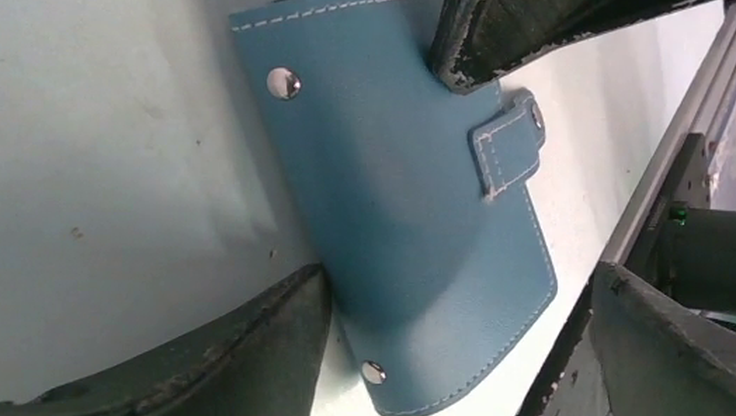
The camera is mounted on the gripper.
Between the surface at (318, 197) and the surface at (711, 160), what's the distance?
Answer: About 41.5 cm.
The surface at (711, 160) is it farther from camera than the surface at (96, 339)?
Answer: Yep.
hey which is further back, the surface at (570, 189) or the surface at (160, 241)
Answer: The surface at (570, 189).
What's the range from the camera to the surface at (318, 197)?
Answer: About 13.9 cm.
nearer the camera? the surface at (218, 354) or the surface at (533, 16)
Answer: The surface at (218, 354).
